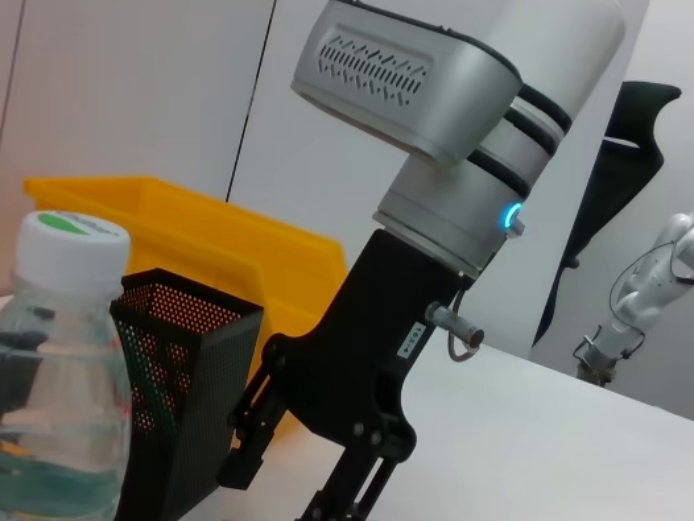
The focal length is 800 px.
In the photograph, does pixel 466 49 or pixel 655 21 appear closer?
pixel 466 49

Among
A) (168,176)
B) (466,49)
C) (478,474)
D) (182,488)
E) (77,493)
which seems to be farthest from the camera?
(168,176)

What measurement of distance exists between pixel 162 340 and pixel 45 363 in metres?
0.150

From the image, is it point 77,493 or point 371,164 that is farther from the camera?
point 371,164

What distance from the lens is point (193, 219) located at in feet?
2.085

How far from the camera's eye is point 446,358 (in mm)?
808

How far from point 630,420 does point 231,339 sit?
0.503 m

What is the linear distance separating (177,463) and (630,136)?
7.025 ft

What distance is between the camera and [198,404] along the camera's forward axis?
1.296 feet

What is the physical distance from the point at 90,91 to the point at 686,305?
209.6 centimetres

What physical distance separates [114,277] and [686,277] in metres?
1.831

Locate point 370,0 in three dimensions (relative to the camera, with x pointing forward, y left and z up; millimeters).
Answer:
(898, -26, 291)

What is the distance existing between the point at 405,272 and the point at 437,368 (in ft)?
1.442

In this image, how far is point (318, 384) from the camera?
35.8cm

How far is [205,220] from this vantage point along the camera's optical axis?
0.632 meters

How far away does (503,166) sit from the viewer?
13.34 inches

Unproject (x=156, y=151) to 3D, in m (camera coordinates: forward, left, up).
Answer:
(0.794, 0.190, 0.109)

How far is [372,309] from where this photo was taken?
34.8cm

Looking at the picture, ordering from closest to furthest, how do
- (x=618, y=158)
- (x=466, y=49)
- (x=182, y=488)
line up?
(x=466, y=49) → (x=182, y=488) → (x=618, y=158)

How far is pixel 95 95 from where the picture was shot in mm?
678

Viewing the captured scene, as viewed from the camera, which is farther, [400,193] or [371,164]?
[371,164]

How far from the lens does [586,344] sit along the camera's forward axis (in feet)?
6.859

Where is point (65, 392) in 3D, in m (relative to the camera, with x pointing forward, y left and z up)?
(0.232, 0.082, -0.038)
